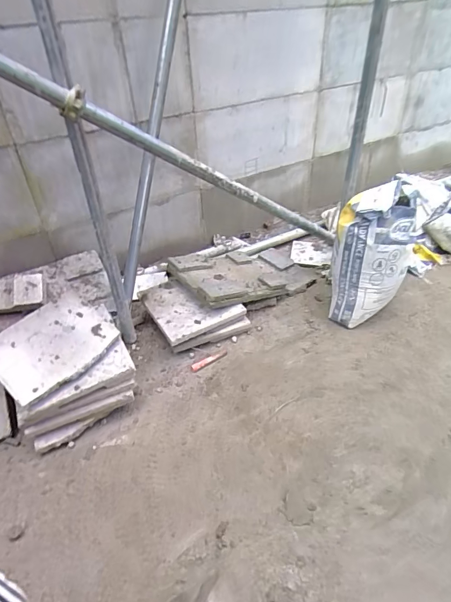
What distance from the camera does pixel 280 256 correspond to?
1935 mm

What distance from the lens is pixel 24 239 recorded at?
5.017ft

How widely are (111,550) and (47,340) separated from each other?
603mm

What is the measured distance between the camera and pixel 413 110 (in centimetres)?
228.7

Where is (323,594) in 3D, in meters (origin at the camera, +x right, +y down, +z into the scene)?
(0.222, 0.662, 0.888)

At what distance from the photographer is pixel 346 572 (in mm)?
922

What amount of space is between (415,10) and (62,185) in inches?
74.96

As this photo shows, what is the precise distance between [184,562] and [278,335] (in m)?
0.842

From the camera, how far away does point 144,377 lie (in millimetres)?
1405

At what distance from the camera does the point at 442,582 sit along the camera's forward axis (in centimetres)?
89.2

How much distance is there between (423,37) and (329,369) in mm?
1851

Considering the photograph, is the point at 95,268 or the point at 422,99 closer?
the point at 95,268

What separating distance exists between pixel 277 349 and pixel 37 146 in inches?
45.42

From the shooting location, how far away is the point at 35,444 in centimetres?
115.5

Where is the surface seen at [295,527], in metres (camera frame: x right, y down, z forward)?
(0.178, 0.577, 1.001)

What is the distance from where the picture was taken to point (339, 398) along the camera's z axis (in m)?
1.308

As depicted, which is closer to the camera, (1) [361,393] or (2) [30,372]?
(2) [30,372]

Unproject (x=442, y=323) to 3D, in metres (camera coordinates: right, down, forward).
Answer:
(0.866, 0.089, 1.563)

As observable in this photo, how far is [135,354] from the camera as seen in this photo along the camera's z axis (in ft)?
4.886

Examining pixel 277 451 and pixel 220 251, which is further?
pixel 220 251

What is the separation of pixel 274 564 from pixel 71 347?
2.624ft

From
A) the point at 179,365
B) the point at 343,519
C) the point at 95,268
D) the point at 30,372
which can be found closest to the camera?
the point at 343,519

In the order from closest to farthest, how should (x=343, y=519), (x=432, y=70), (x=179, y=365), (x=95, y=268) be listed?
(x=343, y=519)
(x=179, y=365)
(x=95, y=268)
(x=432, y=70)
